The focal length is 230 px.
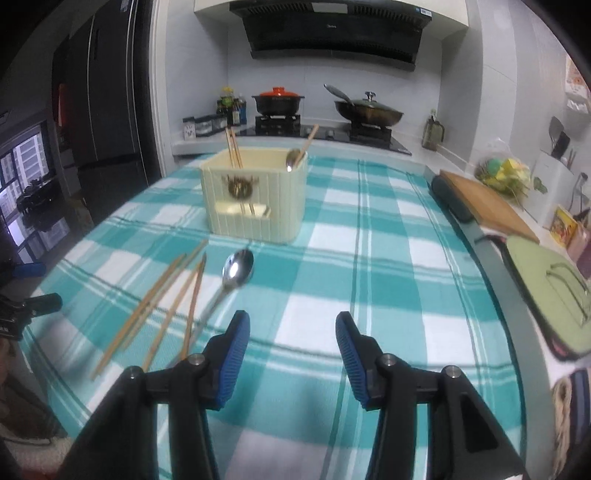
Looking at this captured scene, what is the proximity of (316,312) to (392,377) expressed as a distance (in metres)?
0.198

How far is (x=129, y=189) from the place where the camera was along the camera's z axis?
0.927 meters

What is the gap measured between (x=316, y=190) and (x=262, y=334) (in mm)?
387

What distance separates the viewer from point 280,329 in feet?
0.797

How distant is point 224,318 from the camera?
0.820 ft

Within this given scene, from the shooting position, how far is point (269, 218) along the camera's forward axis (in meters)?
0.333

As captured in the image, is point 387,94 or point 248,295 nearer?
point 248,295

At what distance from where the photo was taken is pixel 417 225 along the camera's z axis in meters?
0.422

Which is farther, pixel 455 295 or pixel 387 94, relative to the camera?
pixel 387 94

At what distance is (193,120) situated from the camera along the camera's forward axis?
791 mm

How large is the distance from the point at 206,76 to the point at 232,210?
1058 millimetres

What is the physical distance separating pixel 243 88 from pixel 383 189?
1.111m

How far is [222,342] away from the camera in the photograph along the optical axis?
8.6 cm

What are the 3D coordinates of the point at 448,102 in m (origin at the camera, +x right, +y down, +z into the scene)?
(0.789, -0.767, 0.737)

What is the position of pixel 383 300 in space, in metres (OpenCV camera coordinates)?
(0.119, 0.059, 0.274)

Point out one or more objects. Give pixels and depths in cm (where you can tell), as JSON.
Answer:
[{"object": "wok", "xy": [368, 109], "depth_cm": 71.6}, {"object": "green mat", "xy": [546, 295]}, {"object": "wooden cutting board", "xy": [484, 199]}, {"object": "red-lidded pot", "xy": [277, 100], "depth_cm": 81.9}]

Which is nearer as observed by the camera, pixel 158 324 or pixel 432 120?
pixel 158 324

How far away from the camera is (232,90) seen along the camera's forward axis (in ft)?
3.352
